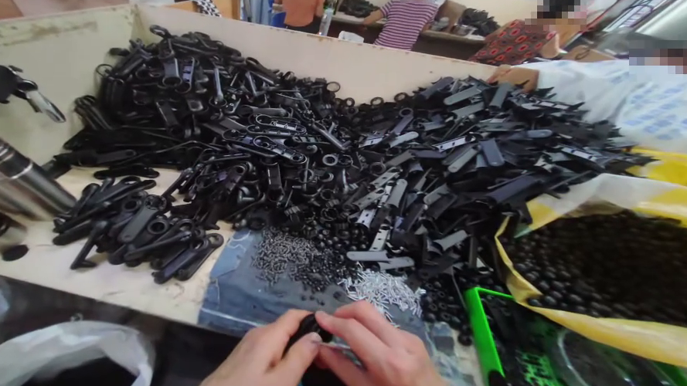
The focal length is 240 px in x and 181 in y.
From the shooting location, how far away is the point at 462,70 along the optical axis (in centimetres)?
50.9

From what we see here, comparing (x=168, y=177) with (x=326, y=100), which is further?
(x=326, y=100)

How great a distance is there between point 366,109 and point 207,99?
14.28 inches

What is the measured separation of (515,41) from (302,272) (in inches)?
99.64

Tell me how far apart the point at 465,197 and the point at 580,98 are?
0.333 m

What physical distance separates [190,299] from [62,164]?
16.03 inches

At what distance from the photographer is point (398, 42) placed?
5.994ft

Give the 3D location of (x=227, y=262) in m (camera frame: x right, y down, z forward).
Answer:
(-0.180, 0.143, 0.369)

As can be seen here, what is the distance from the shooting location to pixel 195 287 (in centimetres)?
33.4

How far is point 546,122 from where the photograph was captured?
0.498m

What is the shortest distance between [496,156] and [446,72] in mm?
242

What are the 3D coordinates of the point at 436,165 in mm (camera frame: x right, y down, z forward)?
(164, -72, 500)

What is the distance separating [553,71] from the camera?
20.71 inches

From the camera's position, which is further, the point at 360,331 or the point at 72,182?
the point at 72,182

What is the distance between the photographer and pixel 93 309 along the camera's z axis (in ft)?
1.946

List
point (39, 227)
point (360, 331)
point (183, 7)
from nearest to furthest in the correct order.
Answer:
point (360, 331) < point (39, 227) < point (183, 7)

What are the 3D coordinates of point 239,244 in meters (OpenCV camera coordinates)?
(-0.172, 0.114, 0.394)

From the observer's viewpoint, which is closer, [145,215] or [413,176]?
[145,215]

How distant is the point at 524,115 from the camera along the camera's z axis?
0.477 meters

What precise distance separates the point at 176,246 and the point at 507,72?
0.725 m

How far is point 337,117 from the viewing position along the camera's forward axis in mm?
558

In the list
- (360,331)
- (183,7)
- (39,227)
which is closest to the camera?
(360,331)

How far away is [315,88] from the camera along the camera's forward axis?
0.504 metres
